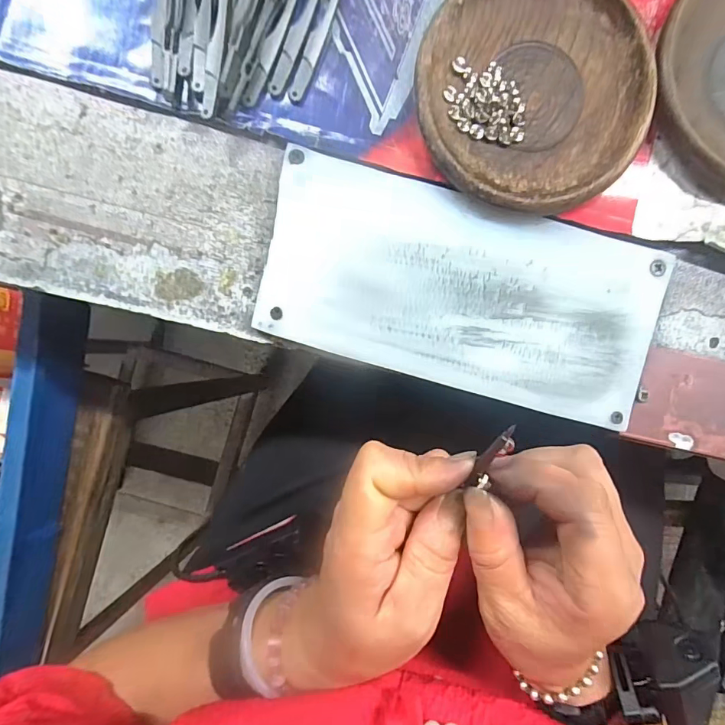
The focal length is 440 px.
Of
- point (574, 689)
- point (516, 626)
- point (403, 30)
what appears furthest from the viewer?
point (403, 30)

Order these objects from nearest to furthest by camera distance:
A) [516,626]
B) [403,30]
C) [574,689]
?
[516,626] < [574,689] < [403,30]

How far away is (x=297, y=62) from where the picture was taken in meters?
0.234

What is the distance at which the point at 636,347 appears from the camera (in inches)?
8.24

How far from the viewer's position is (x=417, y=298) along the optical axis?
0.726ft

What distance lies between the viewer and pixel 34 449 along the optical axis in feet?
1.217

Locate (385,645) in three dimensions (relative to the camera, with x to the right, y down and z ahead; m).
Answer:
(0.010, 0.115, 0.172)

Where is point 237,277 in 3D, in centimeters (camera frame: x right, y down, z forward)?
(-6.1, -4.2, 24.0)

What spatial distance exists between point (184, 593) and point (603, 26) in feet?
1.434

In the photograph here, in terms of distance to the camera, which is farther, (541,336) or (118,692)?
(118,692)

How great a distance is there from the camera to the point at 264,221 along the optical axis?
0.239 m

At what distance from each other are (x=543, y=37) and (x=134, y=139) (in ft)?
0.684

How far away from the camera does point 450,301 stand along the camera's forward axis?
220mm

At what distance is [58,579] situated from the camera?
0.438 meters

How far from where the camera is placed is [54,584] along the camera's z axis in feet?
1.428

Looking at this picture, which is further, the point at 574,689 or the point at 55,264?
the point at 55,264

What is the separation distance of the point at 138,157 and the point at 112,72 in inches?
1.55

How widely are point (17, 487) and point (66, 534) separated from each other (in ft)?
0.327

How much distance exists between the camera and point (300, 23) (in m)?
0.233

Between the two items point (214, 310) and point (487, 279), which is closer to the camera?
point (487, 279)

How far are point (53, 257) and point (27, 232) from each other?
1.7cm

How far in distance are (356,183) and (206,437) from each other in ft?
2.545

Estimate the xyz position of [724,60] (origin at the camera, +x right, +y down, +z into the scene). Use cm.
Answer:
(18.5, -15.3, 21.2)
